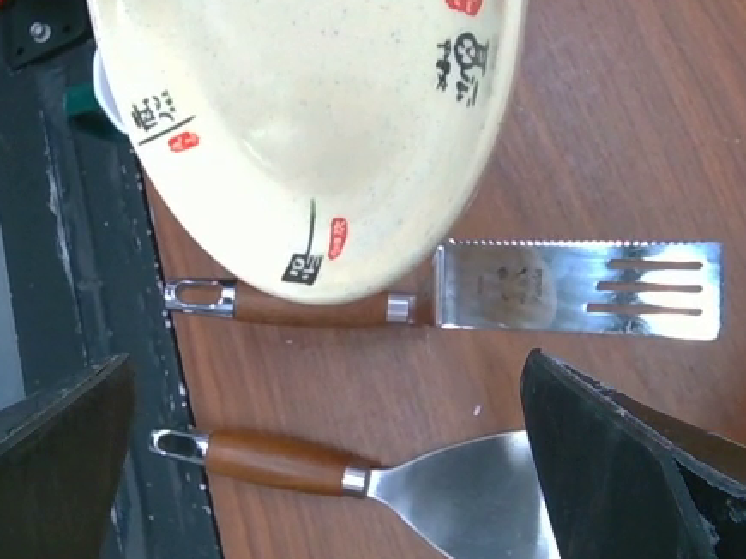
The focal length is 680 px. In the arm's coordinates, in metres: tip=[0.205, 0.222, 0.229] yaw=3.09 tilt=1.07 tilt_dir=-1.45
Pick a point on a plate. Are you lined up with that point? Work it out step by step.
Plate: pixel (302, 52)
Where the gripper would land if it went straight down: (457, 388)
Error right in the image ≈ -0.009 m
Error up in the image ≈ 0.081 m
Image right, in the arm's axes = (cos(yaw), sin(yaw)) = (cos(3.09), sin(3.09)) = (-0.999, 0.052)
Image up, in the arm's axes = (-sin(yaw), cos(yaw)) = (-0.052, -0.999)
Move = error right × image right + error up × image up = -0.009 × (-0.999, 0.052) + 0.081 × (-0.052, -0.999) = (0.005, -0.081) m
New position = tip + move = (0.205, 0.222) + (0.005, -0.081) = (0.210, 0.141) m
Distance to move = √(0.005² + (-0.081)²) = 0.081 m
Lined up (within 0.02 m)? 0.081 ≥ 0.02, so no
